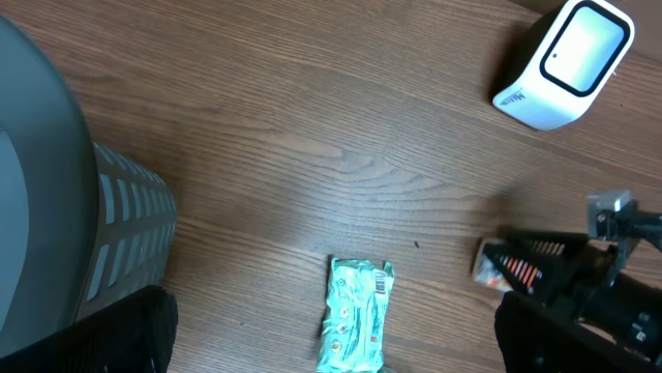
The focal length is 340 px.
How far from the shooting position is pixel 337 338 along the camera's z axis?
0.363 m

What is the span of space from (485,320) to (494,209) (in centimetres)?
13.9

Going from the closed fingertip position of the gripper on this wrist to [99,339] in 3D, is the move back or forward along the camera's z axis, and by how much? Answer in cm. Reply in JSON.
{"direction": "back", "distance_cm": 2.7}

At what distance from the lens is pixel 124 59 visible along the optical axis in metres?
0.364

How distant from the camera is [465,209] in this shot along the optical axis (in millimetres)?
419

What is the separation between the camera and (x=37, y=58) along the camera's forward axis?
105 mm

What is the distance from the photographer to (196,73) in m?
0.375

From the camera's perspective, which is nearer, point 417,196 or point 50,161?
point 50,161

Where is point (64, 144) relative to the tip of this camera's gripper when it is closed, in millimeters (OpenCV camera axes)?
(-85, -47, 11)

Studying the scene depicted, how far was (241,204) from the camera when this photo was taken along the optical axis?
14.85 inches

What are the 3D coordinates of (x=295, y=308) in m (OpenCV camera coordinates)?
(-0.043, 0.138, 0.383)

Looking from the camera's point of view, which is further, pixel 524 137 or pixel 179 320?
pixel 524 137

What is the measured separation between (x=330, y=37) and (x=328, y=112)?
9.0 cm

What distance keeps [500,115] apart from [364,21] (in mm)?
209

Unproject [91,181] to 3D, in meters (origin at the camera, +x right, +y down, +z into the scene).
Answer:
(-0.081, -0.002, 0.112)

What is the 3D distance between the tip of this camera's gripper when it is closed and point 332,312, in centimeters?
29.5

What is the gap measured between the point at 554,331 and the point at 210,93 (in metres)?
0.381

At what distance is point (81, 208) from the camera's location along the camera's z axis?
0.356ft

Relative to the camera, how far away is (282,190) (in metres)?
0.385

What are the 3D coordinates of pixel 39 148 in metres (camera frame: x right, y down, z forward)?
(-0.091, -0.012, 0.103)

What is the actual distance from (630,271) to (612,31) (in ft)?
1.037

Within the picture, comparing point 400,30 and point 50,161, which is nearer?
point 50,161

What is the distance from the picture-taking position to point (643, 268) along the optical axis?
0.457m

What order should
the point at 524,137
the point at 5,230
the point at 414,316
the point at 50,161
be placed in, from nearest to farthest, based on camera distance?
the point at 50,161, the point at 5,230, the point at 414,316, the point at 524,137

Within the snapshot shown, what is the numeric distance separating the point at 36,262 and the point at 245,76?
12.54 inches

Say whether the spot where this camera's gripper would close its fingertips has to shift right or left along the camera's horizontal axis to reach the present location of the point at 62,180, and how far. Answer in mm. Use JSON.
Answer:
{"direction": "left", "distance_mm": 85}

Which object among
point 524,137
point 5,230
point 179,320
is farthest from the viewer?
point 524,137
